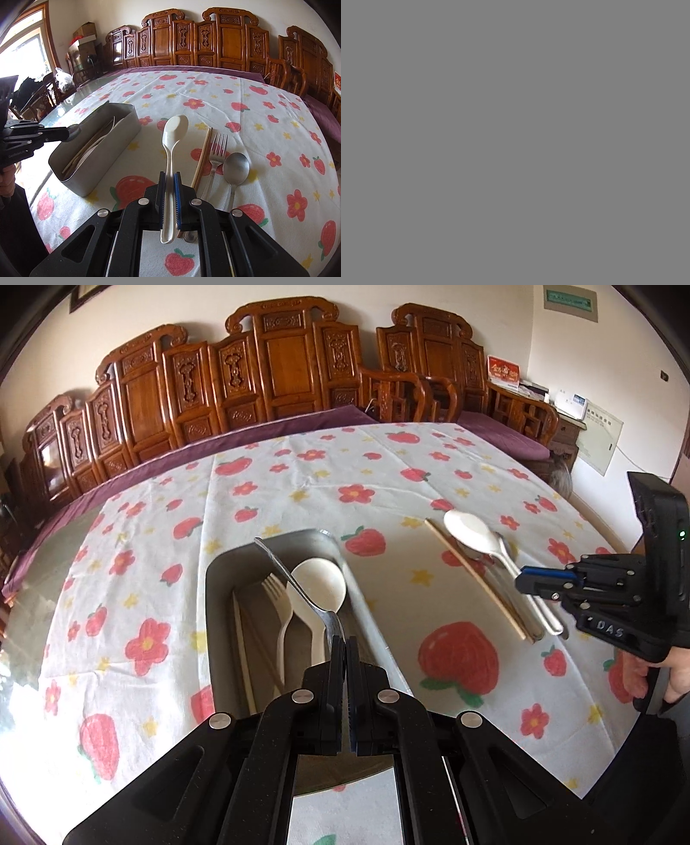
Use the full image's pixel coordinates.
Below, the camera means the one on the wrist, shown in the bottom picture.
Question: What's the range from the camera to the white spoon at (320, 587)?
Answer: The camera depth at the white spoon at (320, 587) is 24.3 cm.

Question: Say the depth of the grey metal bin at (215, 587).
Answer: The estimated depth of the grey metal bin at (215, 587) from the camera is 22.5 cm.

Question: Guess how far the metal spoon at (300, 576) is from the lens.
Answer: Relative to the camera, the metal spoon at (300, 576) sits at a depth of 24.9 cm.

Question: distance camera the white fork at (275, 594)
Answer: The distance between the lens and the white fork at (275, 594) is 24.7 cm.

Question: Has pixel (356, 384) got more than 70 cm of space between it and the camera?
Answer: yes

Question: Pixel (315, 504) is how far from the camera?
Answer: Pixel (315, 504) sits 37.0 cm from the camera.

